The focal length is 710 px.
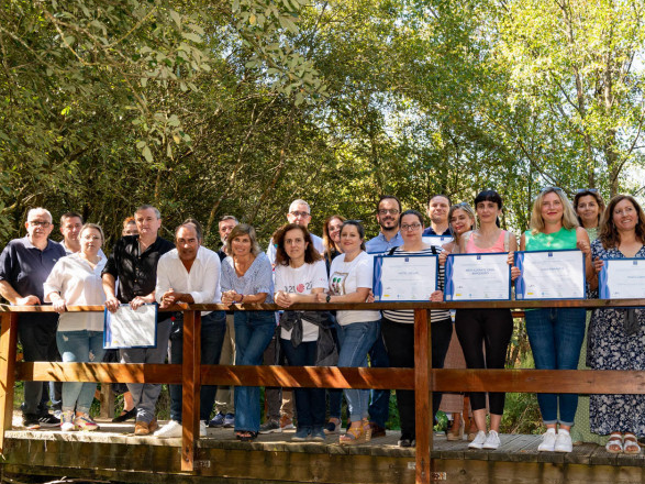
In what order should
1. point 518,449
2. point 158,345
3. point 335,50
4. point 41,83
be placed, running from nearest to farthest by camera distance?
point 518,449
point 158,345
point 41,83
point 335,50

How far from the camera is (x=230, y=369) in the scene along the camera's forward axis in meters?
5.98

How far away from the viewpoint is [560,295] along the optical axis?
16.8ft

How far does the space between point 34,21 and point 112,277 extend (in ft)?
9.31

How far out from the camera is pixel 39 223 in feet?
23.4

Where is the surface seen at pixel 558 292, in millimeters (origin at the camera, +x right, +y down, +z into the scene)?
(1740, 368, 5121)

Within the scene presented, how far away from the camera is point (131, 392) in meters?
7.33

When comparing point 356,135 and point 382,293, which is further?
point 356,135

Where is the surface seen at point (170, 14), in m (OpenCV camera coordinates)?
(-1.07, -1.61, 5.24)

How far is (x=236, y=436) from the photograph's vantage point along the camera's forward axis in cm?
622

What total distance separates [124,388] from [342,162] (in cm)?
910

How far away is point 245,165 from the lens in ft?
50.0

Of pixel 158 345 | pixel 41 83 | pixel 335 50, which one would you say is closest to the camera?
pixel 158 345

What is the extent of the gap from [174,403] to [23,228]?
792 cm

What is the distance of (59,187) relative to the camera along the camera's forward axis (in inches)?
369

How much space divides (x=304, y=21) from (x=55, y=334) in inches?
405

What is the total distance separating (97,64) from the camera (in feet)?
19.9

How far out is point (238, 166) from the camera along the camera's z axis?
14913 mm

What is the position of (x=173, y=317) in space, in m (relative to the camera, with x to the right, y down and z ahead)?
(-1.35, 0.69, 6.65)

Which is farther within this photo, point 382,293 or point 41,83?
point 41,83

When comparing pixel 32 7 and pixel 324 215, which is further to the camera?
pixel 324 215

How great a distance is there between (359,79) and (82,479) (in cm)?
1132

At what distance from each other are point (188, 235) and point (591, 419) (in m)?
3.63
